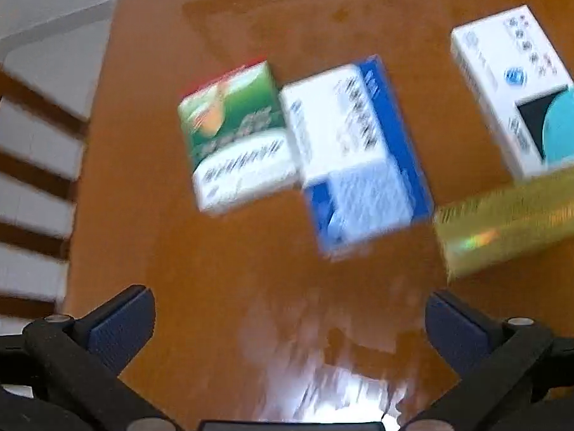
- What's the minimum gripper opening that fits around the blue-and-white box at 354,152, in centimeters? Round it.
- The breadth of the blue-and-white box at 354,152 is about 7 centimeters.
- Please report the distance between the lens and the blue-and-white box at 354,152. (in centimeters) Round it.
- Relative to the camera, the blue-and-white box at 354,152 sits at a depth of 27 centimeters.
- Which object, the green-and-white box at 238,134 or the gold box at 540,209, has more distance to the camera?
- Given the green-and-white box at 238,134 and the gold box at 540,209, the farther one from the lens is the green-and-white box.
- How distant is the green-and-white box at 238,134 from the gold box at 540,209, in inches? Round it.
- The distance from the gold box at 540,209 to the green-and-white box at 238,134 is 7 inches.
